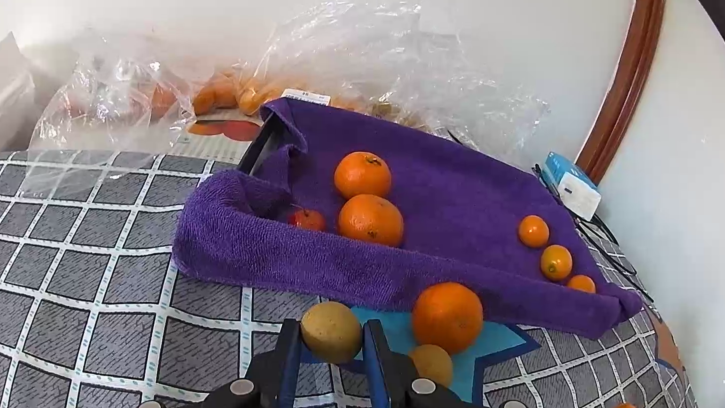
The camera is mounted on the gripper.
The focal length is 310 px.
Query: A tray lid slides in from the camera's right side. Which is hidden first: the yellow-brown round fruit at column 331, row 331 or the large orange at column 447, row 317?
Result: the large orange
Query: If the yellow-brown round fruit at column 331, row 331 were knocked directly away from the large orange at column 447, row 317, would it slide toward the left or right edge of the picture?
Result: left
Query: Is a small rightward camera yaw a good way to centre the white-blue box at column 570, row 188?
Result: yes
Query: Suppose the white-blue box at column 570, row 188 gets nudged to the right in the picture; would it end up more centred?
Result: no
